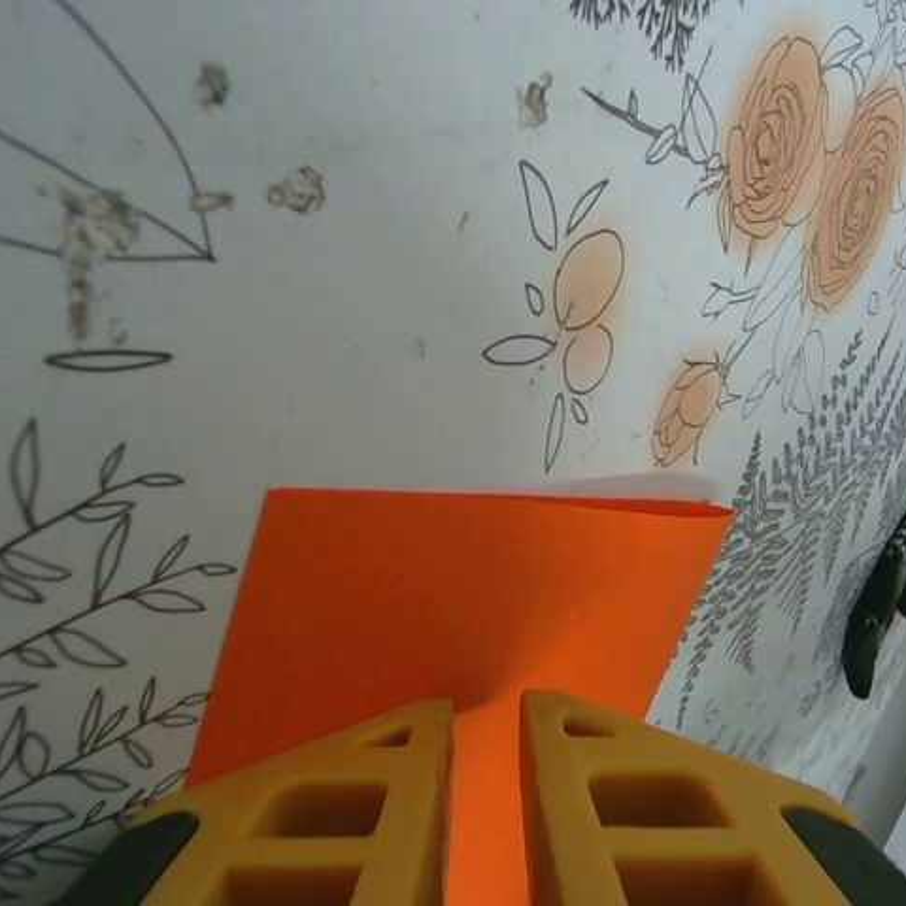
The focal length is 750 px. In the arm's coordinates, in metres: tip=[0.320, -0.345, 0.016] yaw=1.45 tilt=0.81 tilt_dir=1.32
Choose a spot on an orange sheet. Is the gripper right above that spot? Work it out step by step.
Orange sheet: at (385, 599)
Where the gripper would land: (464, 713)
Error right in the image ~ -0.010 m
Error up in the image ~ 0.026 m
Image right, in the arm's axes = (cos(yaw), sin(yaw)) = (cos(1.45), sin(1.45)) = (0.121, 0.993)
Image up, in the arm's axes = (-sin(yaw), cos(yaw)) = (-0.993, 0.121)
Move = error right * image right + error up * image up = -0.010 * (0.121, 0.993) + 0.026 * (-0.993, 0.121) = (-0.027, -0.007) m
Target = tip + move = (0.320, -0.345) + (-0.027, -0.007) = (0.293, -0.352) m
Distance to move = sqrt((-0.027)**2 + (-0.007)**2) = 0.028 m
Lined up (within 0.02 m)? 0.028 >= 0.02, so no
